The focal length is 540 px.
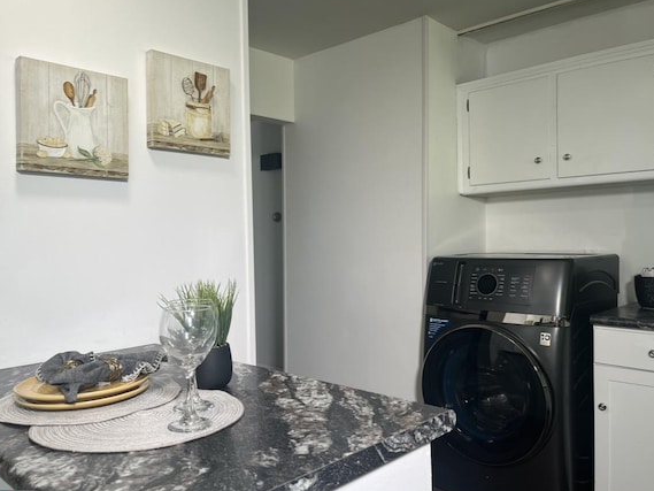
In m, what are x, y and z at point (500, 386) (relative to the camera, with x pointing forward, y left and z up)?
(2.15, -0.68, -0.56)

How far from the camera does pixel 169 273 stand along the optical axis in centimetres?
158

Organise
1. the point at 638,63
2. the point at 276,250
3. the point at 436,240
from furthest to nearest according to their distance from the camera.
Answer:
the point at 276,250 → the point at 436,240 → the point at 638,63

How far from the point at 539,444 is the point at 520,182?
112 cm

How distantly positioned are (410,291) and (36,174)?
172 centimetres

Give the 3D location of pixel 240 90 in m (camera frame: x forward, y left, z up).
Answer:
(1.74, 0.28, 0.50)

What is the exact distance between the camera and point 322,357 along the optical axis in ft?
9.73

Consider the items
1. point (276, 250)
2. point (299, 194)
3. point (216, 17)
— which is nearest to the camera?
point (216, 17)

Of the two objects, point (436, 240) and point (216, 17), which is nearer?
point (216, 17)

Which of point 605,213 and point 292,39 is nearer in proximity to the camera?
point 292,39

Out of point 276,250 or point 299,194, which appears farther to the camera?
point 276,250

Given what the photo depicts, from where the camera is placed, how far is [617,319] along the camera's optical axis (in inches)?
76.2

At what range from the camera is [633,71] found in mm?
2135

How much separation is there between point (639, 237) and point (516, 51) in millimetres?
1087

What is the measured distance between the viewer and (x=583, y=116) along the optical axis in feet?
7.47

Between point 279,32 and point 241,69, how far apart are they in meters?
0.24

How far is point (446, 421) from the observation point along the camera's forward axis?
0.93 metres

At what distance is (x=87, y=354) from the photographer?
44.2 inches

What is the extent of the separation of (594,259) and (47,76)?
6.65 ft

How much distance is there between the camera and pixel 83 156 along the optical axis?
1369mm

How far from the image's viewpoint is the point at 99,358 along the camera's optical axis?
1110 mm

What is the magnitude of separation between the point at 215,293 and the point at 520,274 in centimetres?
133

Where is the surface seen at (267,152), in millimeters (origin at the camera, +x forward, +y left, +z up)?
(3871, 430, 668)
